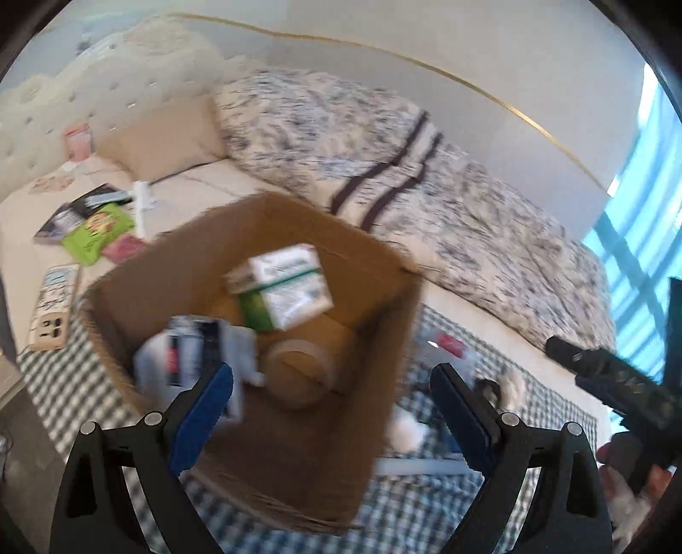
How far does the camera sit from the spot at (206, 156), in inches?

25.7 in

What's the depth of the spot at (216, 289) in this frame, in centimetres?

31.1 cm

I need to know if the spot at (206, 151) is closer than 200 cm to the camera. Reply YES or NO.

YES

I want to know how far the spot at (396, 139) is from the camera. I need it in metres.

0.716 m

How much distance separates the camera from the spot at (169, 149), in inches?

21.6 in

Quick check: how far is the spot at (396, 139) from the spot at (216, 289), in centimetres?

72.1 cm

